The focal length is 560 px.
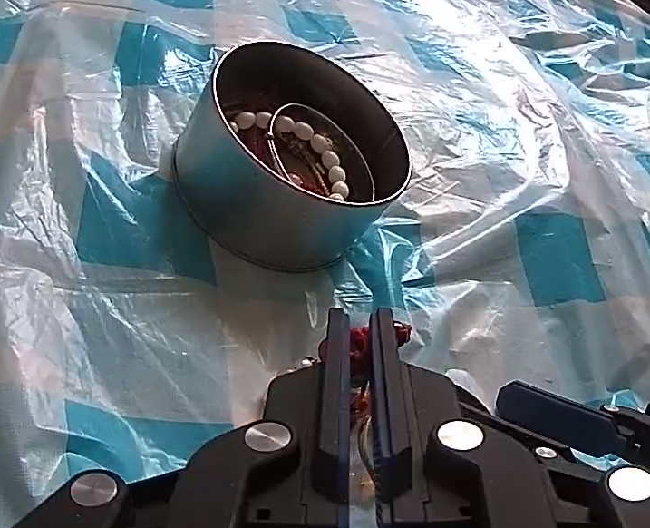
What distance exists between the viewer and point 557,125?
38.1cm

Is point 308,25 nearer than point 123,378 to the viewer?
No

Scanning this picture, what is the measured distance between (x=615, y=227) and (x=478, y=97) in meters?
0.144

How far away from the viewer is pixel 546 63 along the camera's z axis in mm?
576

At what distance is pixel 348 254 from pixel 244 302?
66 millimetres

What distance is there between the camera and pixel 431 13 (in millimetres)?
493

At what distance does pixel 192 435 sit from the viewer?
0.558 feet

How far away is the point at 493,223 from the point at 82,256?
21.2cm

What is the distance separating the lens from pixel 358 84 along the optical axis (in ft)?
0.878

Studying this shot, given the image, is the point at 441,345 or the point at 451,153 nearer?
the point at 441,345

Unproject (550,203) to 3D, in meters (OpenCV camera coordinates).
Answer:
(0.135, -0.034, 0.315)

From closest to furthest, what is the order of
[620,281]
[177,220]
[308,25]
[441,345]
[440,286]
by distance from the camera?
[177,220] → [441,345] → [440,286] → [620,281] → [308,25]

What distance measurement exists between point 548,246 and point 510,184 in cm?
4.9

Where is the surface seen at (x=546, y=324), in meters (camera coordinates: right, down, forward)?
(0.114, 0.034, 0.275)

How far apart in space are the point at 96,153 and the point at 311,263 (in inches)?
4.07

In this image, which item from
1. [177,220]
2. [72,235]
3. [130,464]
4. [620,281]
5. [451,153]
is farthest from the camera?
[451,153]

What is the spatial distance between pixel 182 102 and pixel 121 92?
1.26 inches

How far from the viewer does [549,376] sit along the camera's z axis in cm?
25.4

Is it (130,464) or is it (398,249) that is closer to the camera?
(130,464)

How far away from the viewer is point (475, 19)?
500 millimetres

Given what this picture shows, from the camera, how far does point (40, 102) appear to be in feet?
0.706

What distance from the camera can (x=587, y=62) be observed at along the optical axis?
0.589m

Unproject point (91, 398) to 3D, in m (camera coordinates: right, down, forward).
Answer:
(-0.071, 0.043, 0.158)
